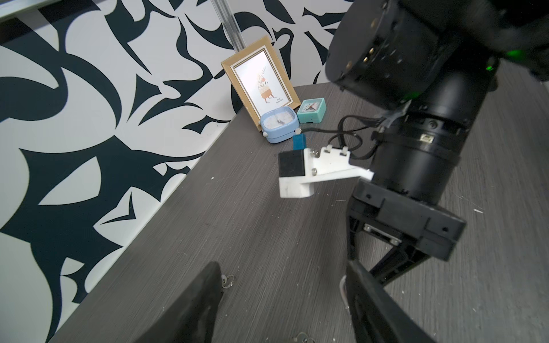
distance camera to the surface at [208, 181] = 20 inches
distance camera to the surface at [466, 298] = 8 inches
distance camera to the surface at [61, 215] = 16 inches
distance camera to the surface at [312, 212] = 13 inches
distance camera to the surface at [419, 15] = 4 inches
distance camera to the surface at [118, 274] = 16 inches
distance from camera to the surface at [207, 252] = 14 inches
